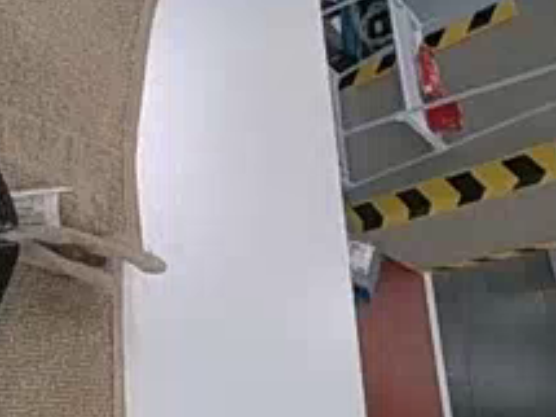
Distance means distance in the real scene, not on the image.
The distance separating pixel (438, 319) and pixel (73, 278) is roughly 123.3 inches.
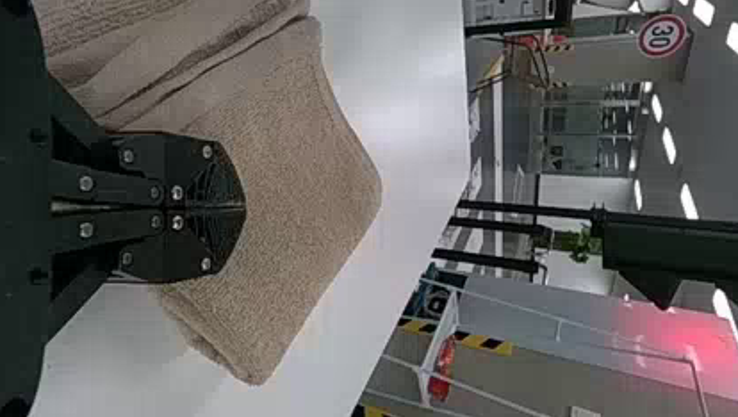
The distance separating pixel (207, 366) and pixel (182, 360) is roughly 0.8 inches.
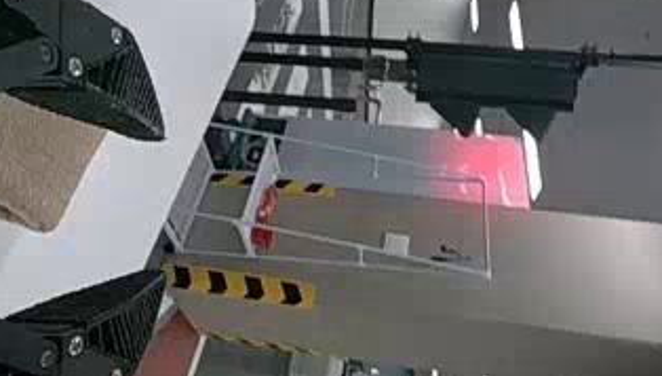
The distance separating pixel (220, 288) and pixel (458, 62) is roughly 61.6 inches.
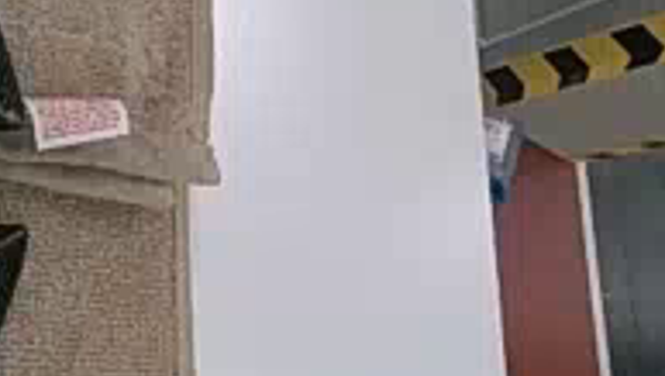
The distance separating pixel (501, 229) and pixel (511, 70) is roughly 19.9 inches.
